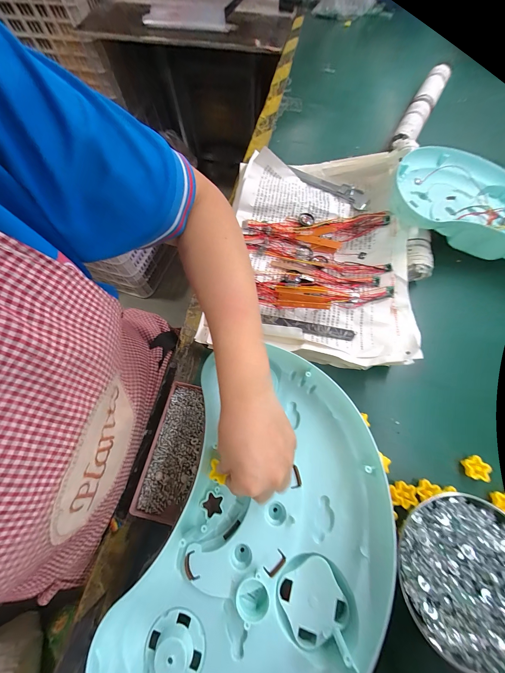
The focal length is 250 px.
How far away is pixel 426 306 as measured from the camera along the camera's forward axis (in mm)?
490

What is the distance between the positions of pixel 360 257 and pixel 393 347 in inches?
6.60

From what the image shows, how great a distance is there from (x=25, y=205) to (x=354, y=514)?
1.224ft

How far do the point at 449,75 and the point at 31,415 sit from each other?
1026 millimetres

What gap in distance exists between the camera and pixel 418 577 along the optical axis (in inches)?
9.45

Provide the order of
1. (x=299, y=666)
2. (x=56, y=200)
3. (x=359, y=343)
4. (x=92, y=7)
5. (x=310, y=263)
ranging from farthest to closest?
(x=92, y=7) → (x=310, y=263) → (x=359, y=343) → (x=299, y=666) → (x=56, y=200)

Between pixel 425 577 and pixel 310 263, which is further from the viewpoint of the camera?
pixel 310 263

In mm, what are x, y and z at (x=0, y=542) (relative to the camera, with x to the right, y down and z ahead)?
(-140, 115, 137)

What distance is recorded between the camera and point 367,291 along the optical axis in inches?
15.00

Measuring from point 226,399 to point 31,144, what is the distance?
0.690 ft

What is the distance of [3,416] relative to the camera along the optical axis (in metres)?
0.136

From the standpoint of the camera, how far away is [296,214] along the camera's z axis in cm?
44.1

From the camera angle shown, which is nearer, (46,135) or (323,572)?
(46,135)

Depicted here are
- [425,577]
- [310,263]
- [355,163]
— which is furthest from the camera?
[355,163]

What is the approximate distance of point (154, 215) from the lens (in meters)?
0.203

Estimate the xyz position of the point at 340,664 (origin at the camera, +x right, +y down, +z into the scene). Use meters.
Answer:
(0.074, 0.276, 0.207)

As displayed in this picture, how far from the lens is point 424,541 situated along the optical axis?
0.819 ft

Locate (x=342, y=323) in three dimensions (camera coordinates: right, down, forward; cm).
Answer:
(13.8, -2.0, 37.6)

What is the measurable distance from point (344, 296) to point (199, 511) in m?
0.344

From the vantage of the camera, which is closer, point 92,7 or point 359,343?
point 359,343

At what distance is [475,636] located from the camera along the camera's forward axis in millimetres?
220

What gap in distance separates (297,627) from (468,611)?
16.0 cm

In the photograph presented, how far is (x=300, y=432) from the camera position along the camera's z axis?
0.298 metres
